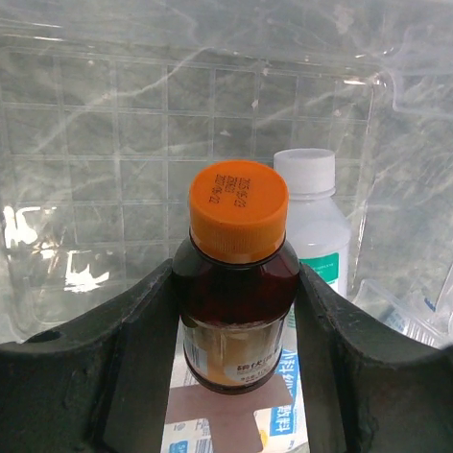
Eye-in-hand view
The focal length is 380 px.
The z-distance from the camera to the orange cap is 10 cm.
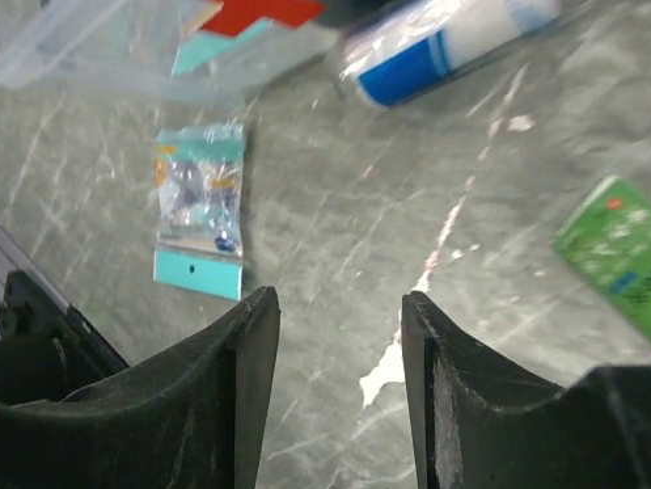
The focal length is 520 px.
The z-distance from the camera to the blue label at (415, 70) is 20 cm.
